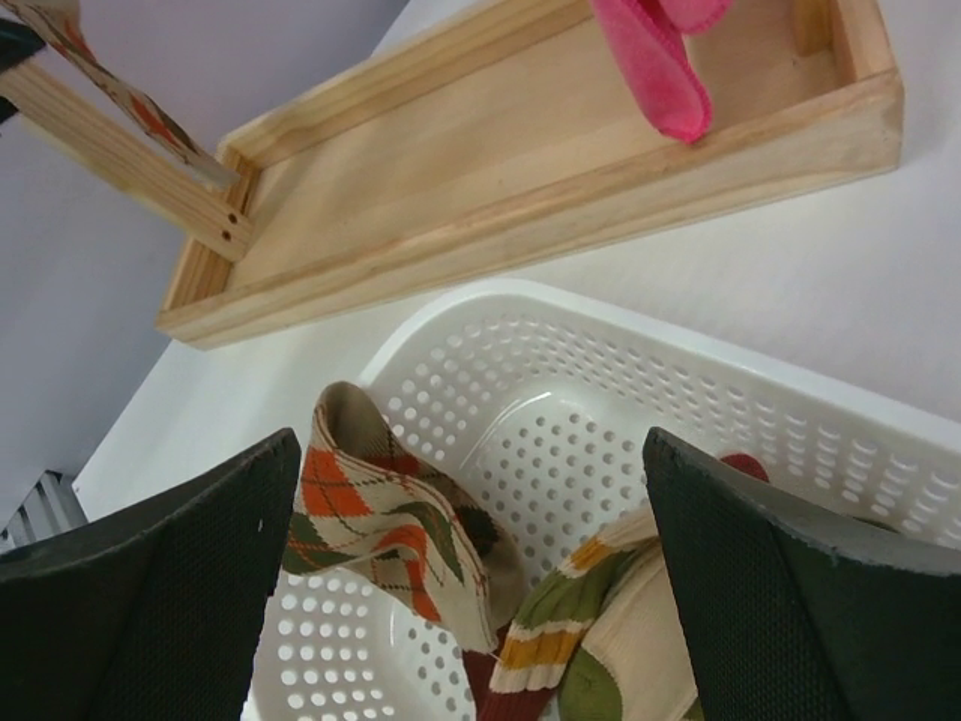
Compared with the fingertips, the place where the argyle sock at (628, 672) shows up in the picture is lower.
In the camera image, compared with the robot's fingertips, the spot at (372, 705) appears lower.
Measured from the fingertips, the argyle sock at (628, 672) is 0.15 m away.
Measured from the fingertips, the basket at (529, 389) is 0.20 m away.
